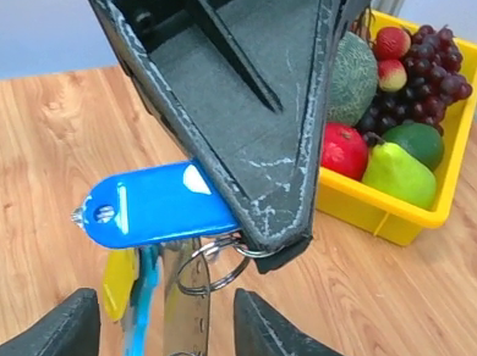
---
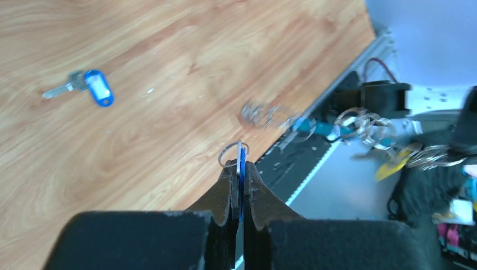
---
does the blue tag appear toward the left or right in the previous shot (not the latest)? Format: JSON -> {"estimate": "left"}
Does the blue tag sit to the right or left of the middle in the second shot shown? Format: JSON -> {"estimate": "left"}
